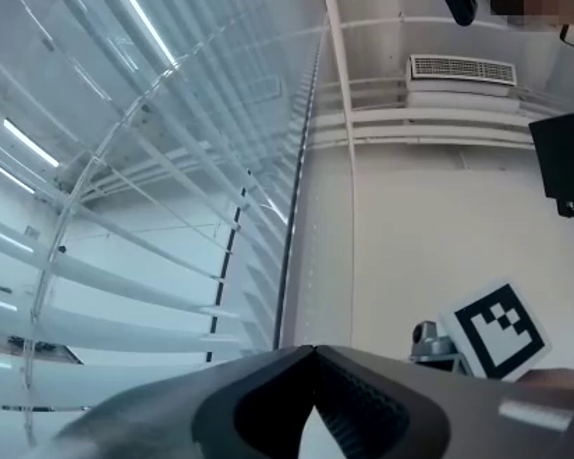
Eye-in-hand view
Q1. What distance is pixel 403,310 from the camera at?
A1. about 131.8 cm

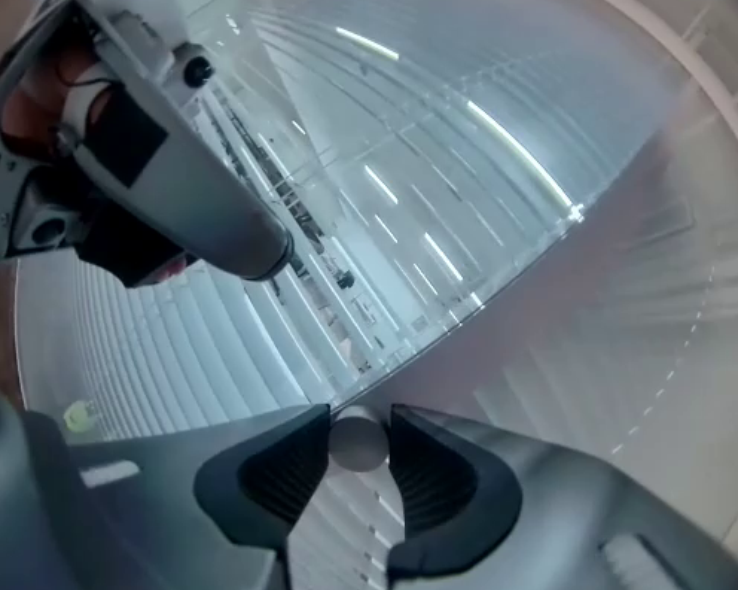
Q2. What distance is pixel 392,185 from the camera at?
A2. about 16.5 cm

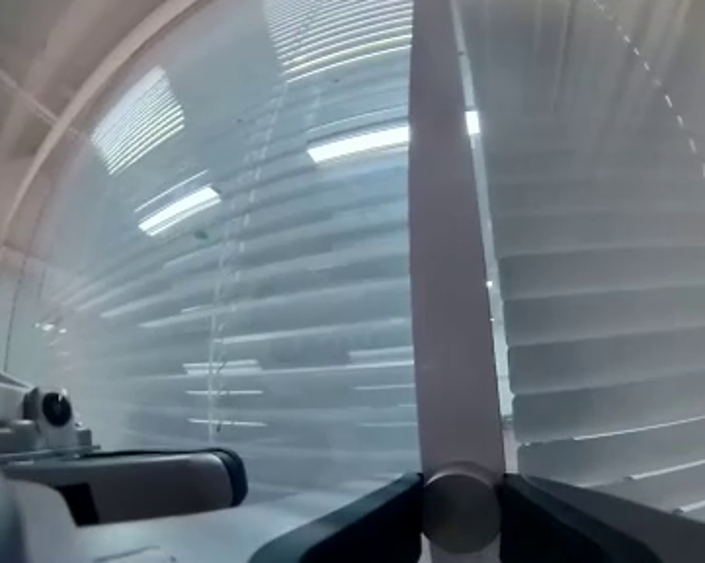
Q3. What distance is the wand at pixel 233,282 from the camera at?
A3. about 24.1 cm

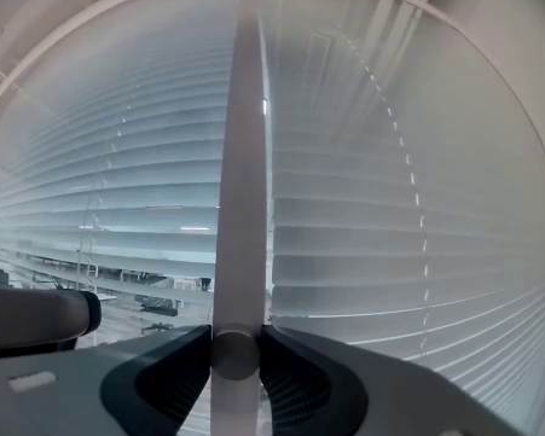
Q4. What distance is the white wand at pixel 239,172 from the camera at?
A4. about 12.3 cm

